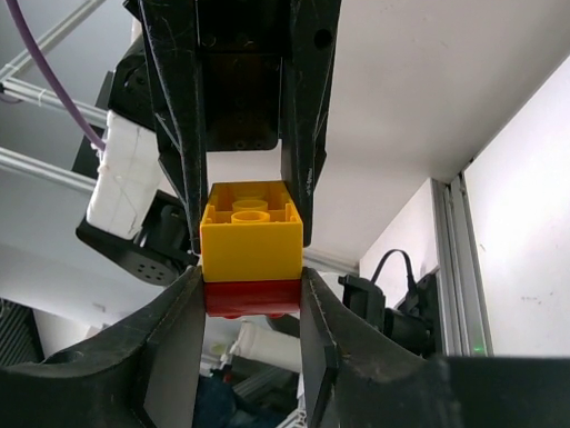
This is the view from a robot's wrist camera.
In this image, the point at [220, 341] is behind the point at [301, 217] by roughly 280 cm.
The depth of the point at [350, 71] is 65 cm.
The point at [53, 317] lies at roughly 362 cm from the camera.
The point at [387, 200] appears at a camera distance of 83 cm.
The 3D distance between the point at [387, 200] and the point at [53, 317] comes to 365 cm.
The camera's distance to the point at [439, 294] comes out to 60 cm.
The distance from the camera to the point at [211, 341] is 298 cm.
